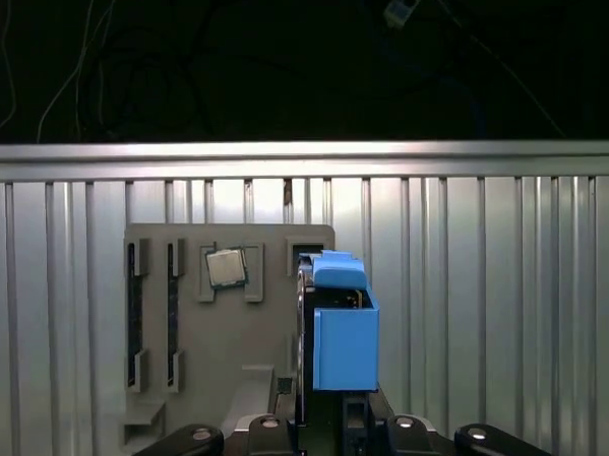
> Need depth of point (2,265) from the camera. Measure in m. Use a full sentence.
The distance between the lens and point (2,265) is 0.400 metres.
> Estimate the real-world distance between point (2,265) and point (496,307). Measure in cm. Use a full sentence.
The Euclidean distance from point (2,265) to point (496,307) measures 50.5 centimetres.
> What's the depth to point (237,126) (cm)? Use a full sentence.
The estimated depth of point (237,126) from the camera is 118.3 centimetres.
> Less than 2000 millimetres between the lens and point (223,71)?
yes
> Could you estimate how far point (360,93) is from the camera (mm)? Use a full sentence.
The range from the camera to point (360,93) is 1193 millimetres.
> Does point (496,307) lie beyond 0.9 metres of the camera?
no
